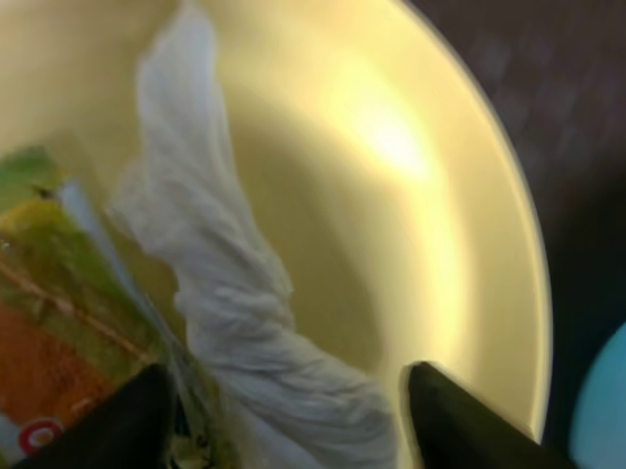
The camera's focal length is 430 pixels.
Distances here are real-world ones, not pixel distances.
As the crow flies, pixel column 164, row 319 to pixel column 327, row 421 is 4.0 centimetres.
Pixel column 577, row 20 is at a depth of 13.9 centimetres.
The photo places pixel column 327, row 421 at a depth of 8.7 centimetres.
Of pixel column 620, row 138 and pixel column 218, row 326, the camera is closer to pixel column 218, row 326.
